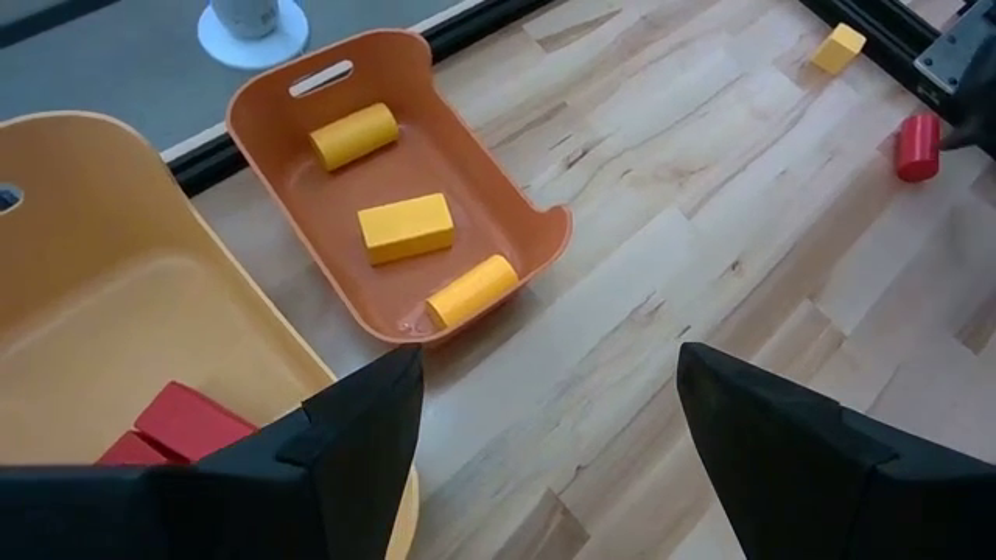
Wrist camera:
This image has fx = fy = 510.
[request] which way to nudge the arm for the yellow bin at pixel [94, 296], left or right
Answer in a sentence.
[reply] With respect to the fingers, the yellow bin at pixel [94, 296] is located on the left.
[request] would 10 centimetres of forward travel leave the gripper short of the yellow bin at pixel [94, 296]
[reply] yes
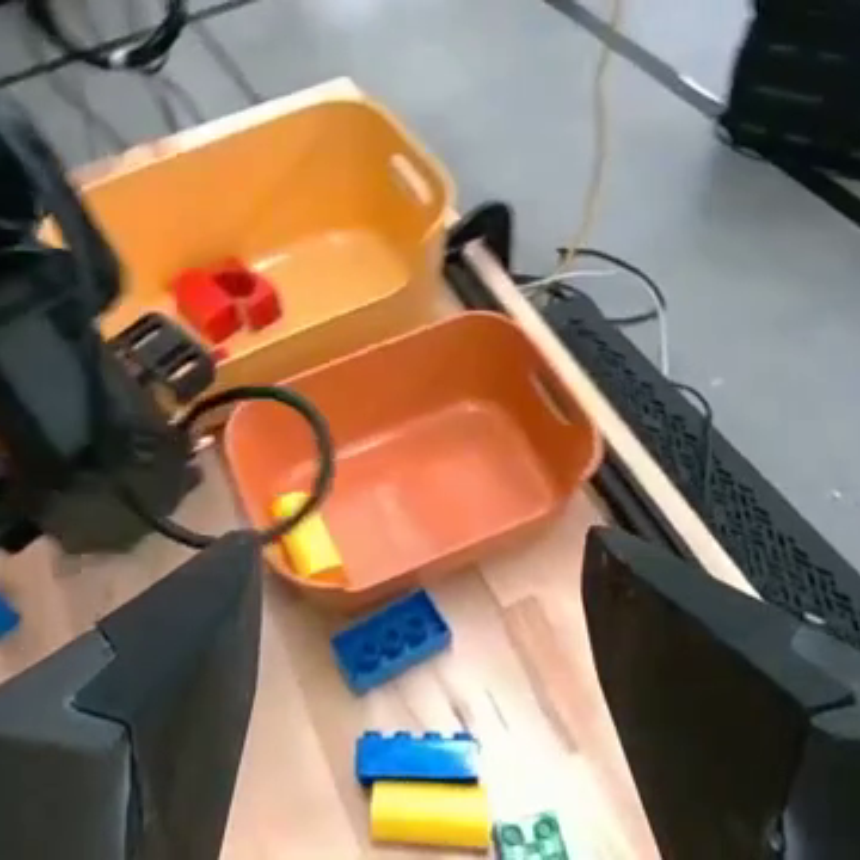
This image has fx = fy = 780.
[request] which way to nudge the arm for the small orange bin at pixel [524, 392], left or right
Answer in a sentence.
[reply] With respect to the fingers, the small orange bin at pixel [524, 392] is located on the right.
[request] would 90 centimetres of forward travel leave the gripper short of the small orange bin at pixel [524, 392]
[reply] no
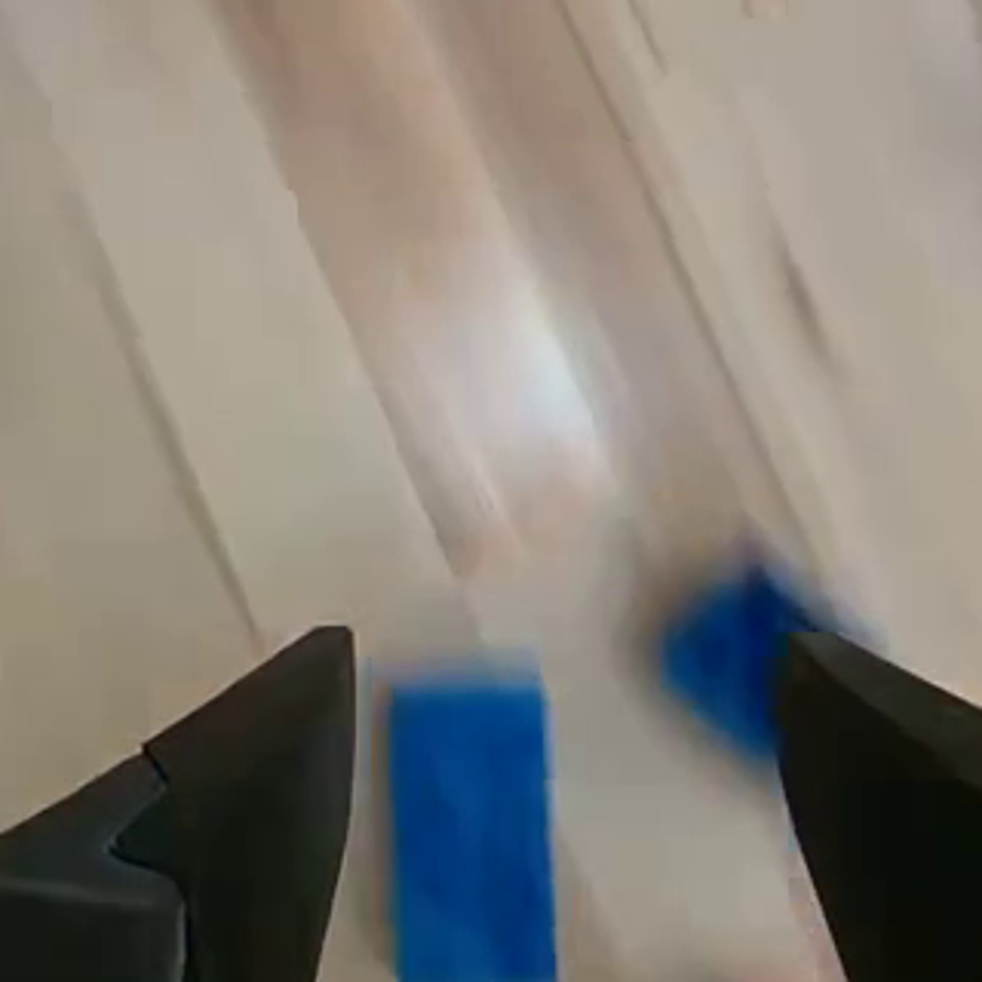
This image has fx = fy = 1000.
[request] would 3.2 centimetres of forward travel leave the gripper short of the blue block at pixel [471, 836]
[reply] yes
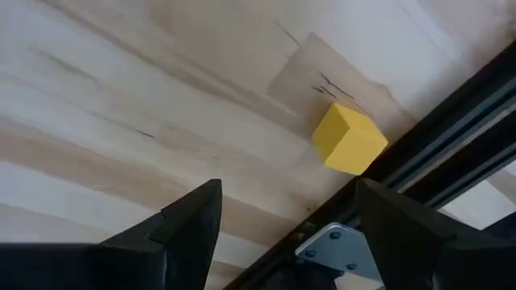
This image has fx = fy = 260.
[request] would 10 centimetres of forward travel leave the gripper short of the lone yellow block at pixel [348, 139]
[reply] no
